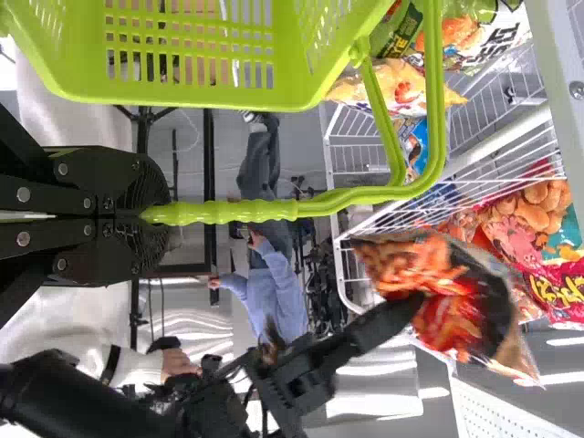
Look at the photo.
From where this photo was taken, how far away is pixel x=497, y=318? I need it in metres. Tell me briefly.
It's roughly 0.301 meters from the lens.

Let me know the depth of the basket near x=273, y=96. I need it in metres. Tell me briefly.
It's 0.342 meters away.

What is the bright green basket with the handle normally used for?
It is normally used for carrying items while shopping.

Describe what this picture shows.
A sideways view shows a robot arm holding a colorful snack bag near white wire racks of packaged snacks, with a bright green basket held by its handle in a black gripper and people in the background.

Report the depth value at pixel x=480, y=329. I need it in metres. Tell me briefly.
0.307 meters or so.

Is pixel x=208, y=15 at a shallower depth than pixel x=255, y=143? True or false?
true

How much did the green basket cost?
The photo doesn't show what the green basket cost, so I can't tell.

